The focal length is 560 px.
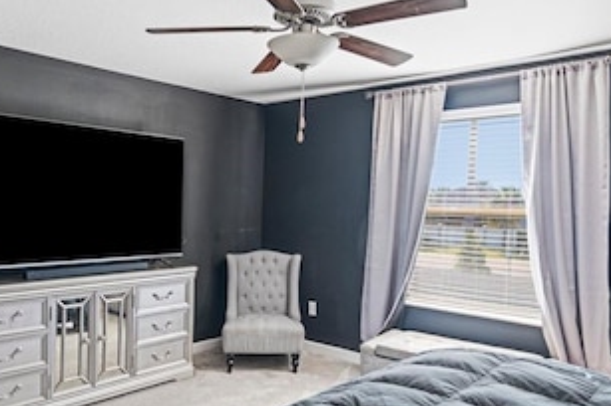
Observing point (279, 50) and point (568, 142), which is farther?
point (568, 142)

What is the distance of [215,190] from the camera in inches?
208

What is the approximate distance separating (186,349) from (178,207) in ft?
3.68

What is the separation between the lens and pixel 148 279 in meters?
4.12

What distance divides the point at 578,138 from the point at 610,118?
218 millimetres

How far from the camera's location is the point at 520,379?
2.41 meters

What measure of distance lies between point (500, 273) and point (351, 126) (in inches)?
68.8

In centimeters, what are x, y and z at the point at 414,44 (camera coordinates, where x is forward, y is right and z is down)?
(365, 68, -102)

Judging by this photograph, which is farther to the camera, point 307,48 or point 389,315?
point 389,315

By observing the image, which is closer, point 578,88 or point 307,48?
point 307,48

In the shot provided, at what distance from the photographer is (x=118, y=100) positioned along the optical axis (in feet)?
14.4

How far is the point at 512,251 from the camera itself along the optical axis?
14.4 feet

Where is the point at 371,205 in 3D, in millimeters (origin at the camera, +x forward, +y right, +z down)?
(4892, 538, 18)

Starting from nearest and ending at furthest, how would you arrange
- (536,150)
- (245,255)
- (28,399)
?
(28,399) < (536,150) < (245,255)

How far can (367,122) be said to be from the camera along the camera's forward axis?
5.00m

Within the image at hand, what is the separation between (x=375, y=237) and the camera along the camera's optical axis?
191 inches

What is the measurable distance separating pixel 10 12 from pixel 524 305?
155 inches

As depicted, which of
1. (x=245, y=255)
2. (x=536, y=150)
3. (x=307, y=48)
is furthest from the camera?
(x=245, y=255)

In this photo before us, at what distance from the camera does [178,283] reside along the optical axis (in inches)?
172

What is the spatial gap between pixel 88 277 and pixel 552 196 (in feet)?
10.5

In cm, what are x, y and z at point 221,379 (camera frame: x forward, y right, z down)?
(445, -68, 138)

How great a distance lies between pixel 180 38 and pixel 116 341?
7.08ft

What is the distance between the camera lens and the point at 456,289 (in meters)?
4.64
